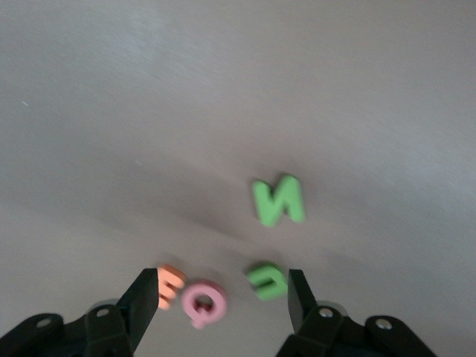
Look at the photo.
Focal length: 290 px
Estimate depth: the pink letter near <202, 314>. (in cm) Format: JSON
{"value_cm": 22.1}
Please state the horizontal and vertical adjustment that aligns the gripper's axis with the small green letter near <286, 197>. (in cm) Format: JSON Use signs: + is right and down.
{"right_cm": 4.2, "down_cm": -4.8}
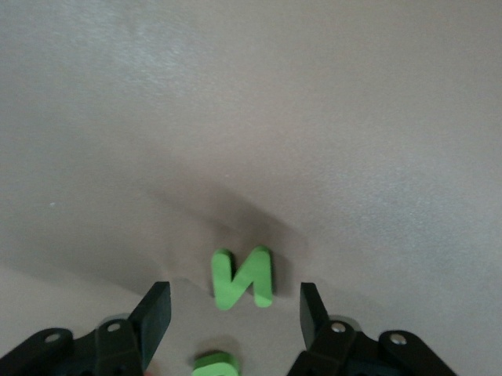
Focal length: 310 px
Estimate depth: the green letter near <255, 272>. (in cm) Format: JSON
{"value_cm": 15.5}
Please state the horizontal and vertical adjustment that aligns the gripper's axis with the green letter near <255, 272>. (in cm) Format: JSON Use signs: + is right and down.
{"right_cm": 1.1, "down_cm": -2.2}
